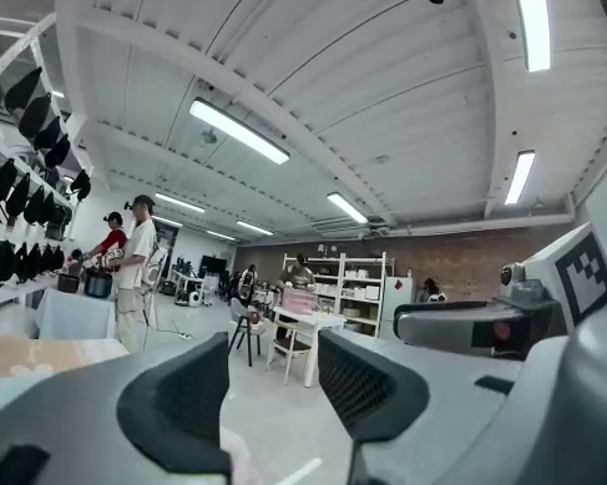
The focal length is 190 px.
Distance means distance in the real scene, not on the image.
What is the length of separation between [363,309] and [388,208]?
2.20 m

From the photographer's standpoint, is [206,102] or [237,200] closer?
[206,102]

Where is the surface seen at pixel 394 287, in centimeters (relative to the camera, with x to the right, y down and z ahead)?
(176.9, 85.9, 350.6)

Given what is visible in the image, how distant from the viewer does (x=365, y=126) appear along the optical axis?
191.5 centimetres

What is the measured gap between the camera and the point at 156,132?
81.37 inches

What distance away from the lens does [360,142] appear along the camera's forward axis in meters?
2.18

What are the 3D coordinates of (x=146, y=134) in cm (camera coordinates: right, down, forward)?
(-236.6, -171.0, 205.5)

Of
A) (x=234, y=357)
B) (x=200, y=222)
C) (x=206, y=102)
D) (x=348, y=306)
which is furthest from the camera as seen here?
(x=200, y=222)

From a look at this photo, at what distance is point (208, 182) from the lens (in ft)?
11.38

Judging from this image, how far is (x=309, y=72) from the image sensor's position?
1358 mm

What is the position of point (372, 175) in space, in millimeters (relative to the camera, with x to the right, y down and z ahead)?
(1081, -1036, 2815)

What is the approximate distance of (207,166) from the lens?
2.99 metres

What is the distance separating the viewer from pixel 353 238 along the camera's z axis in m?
4.82

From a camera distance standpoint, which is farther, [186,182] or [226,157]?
[186,182]

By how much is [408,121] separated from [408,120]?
0.02 metres

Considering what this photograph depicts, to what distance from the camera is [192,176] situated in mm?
3246

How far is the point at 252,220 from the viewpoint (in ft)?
17.37

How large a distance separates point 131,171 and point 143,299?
11.753 ft

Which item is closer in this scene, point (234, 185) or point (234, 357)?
point (234, 357)

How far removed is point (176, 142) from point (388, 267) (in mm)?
4731

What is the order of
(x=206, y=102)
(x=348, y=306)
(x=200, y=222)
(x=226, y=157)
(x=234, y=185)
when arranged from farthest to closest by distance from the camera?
1. (x=200, y=222)
2. (x=348, y=306)
3. (x=234, y=185)
4. (x=226, y=157)
5. (x=206, y=102)

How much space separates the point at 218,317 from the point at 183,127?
155.60 inches

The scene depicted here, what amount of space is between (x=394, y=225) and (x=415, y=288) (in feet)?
4.78
